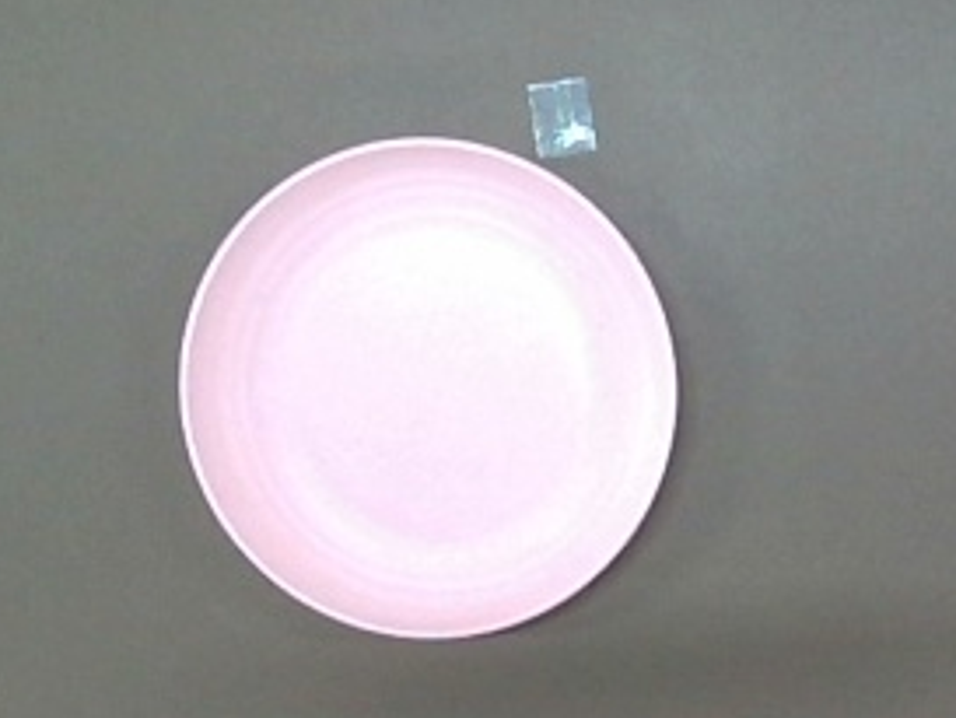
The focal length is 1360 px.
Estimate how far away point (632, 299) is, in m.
0.53
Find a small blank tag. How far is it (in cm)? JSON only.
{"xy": [555, 99], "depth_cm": 54.6}
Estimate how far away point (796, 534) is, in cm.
56.2
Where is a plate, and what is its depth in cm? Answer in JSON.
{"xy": [428, 344], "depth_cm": 55.2}
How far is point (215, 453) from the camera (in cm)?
54.1
